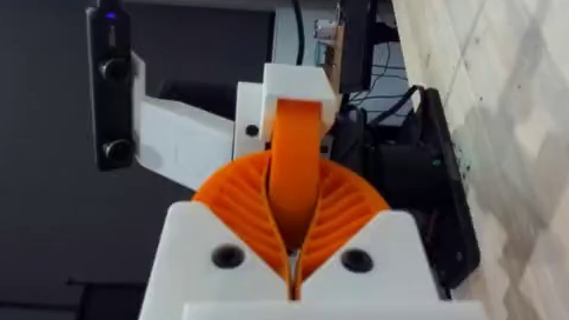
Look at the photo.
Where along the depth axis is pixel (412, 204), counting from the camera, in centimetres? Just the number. 41.1
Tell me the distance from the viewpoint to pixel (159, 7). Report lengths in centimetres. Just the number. 325.0
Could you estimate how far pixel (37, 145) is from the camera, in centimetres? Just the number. 259.7
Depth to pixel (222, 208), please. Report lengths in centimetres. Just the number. 13.4
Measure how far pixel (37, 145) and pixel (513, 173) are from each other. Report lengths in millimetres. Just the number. 2828
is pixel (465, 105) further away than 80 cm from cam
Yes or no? No.
